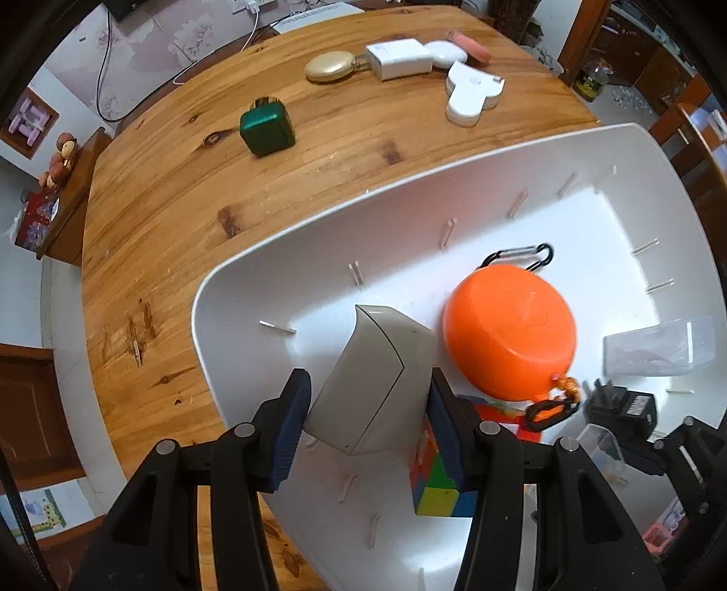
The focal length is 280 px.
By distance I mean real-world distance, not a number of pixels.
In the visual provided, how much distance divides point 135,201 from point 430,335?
1.041 ft

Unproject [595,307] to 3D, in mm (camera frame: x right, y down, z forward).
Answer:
(174, 2, 158)

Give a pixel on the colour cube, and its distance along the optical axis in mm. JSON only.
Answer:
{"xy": [435, 482], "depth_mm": 101}

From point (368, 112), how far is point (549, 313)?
20.9 centimetres

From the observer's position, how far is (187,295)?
0.185 metres

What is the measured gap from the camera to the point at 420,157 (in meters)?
0.188

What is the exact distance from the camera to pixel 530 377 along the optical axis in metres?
0.103

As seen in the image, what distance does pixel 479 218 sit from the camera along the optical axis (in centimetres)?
15.2

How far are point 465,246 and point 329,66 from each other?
0.719 feet

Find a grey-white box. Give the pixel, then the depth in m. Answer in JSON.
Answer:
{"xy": [373, 377], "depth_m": 0.096}

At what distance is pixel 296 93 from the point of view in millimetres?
212

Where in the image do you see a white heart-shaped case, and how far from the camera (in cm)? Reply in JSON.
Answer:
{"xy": [472, 92], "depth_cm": 17.7}

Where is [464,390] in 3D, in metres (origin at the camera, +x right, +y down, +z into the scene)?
(0.060, 0.052, 0.156)

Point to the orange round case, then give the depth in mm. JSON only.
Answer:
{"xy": [508, 331], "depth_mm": 111}

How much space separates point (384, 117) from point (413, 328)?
195 millimetres

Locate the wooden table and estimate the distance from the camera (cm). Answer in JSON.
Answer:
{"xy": [181, 204], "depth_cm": 20.0}

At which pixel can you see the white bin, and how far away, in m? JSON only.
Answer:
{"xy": [291, 254], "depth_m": 0.105}

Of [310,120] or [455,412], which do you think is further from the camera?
[310,120]

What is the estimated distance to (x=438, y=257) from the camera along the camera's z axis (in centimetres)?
17.2

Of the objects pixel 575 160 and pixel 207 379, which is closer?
pixel 207 379

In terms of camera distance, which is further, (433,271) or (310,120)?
(310,120)

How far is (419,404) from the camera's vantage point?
0.097 m

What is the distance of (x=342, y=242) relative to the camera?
0.115 m
